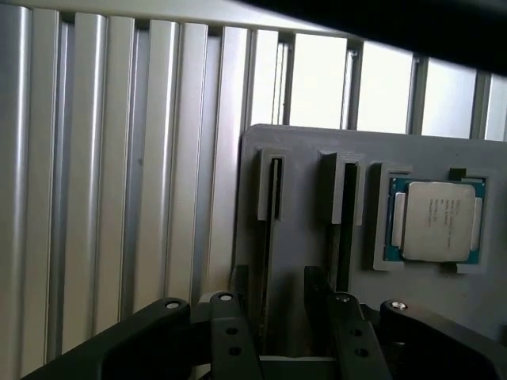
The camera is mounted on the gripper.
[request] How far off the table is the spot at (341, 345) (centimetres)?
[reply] Around 10.3 cm.
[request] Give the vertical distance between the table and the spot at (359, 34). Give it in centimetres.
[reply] Around 0.0 cm.
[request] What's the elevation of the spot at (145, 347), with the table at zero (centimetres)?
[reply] Around 9.2 cm.
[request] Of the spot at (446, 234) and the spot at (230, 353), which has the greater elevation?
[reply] The spot at (230, 353).
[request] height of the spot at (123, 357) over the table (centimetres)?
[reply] Around 9.9 cm.
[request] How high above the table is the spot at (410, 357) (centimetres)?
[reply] Around 8.7 cm.
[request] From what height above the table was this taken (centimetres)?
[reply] Around 18.1 cm.
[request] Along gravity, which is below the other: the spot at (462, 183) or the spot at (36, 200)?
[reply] The spot at (36, 200).
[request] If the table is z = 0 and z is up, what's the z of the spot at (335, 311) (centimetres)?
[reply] Around 8.4 cm.
